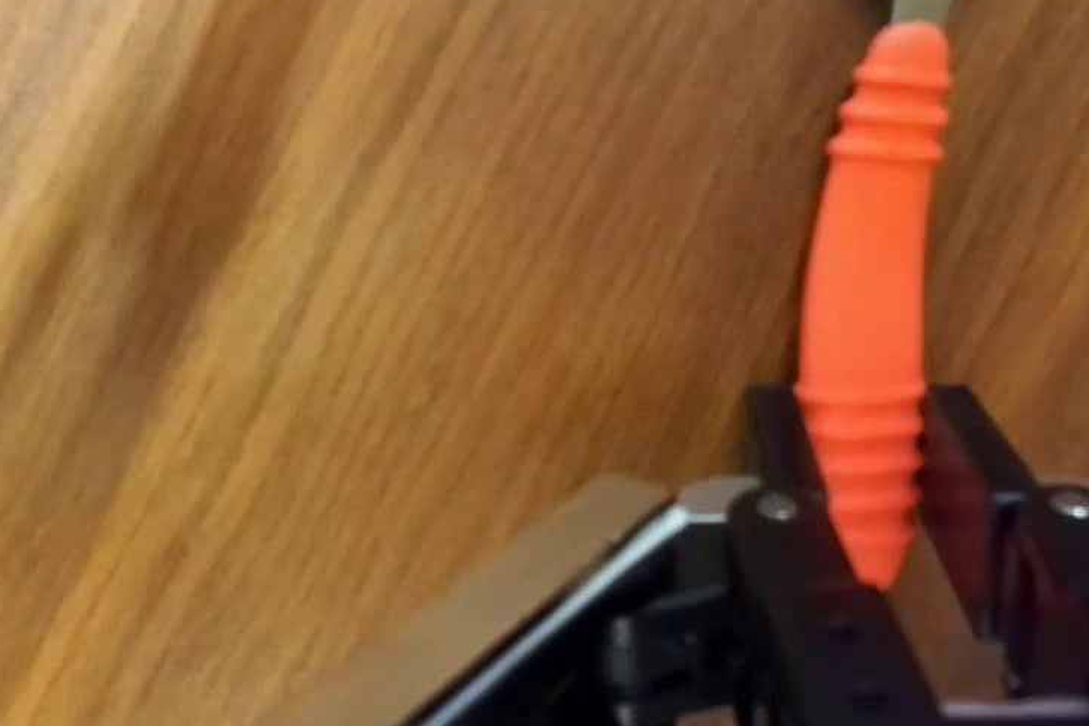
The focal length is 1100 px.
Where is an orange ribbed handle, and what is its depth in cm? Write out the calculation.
Position in the image: (860, 336)
Edges: (805, 297), (922, 306)
Span in pixels = √((922 − 805)² + (306 − 297)²) = 117 px
True span ≈ 1.8 cm
Distance = focal length × true span / span in pixels = 1100 × 1.8 / 117 = 16.9 cm
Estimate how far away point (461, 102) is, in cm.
15.3
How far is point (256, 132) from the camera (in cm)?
15.0
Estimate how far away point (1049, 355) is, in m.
0.181
